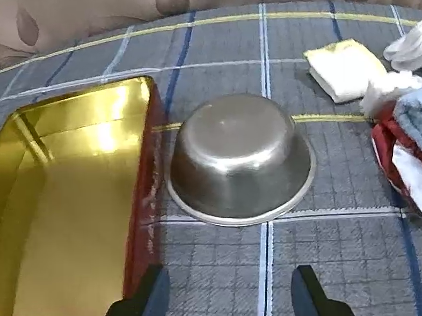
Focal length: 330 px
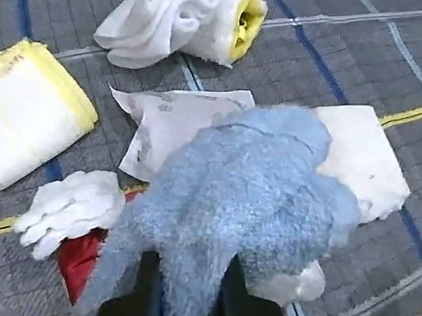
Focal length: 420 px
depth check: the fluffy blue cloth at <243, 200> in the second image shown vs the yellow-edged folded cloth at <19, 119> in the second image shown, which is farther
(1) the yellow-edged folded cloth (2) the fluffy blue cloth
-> 1
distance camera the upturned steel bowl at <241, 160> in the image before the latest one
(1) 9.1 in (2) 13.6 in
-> 1
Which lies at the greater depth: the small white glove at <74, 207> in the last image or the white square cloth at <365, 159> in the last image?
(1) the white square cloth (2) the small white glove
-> 1
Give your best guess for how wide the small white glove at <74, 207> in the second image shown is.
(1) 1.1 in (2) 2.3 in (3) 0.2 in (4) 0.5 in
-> 1
